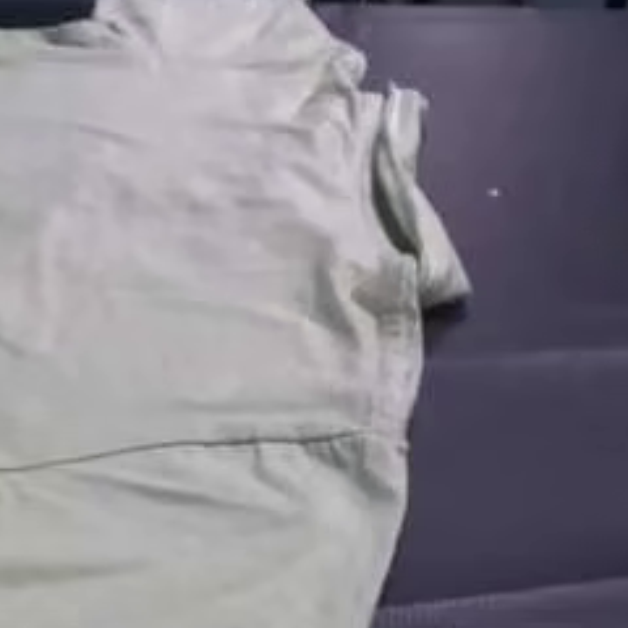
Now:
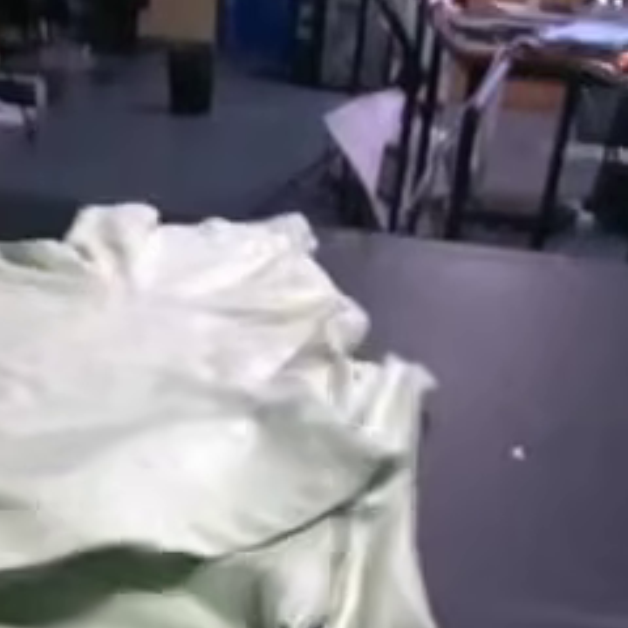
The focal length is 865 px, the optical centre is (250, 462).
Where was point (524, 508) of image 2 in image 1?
[507, 238]
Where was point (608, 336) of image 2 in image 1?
[576, 83]
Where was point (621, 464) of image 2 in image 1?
[586, 195]
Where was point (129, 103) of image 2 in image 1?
out of view
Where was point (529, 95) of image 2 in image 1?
out of view
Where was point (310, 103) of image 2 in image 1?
out of view
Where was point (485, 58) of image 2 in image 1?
out of view
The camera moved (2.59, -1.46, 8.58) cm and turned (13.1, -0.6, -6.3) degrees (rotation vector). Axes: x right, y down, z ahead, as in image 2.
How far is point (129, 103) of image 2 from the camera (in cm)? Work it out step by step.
Same point in image 1: out of view, so can't triangulate
Depth ≈ 505.8 cm
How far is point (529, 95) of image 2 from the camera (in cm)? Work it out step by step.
Same point in image 1: out of view, so can't triangulate
Depth ≈ 424.7 cm
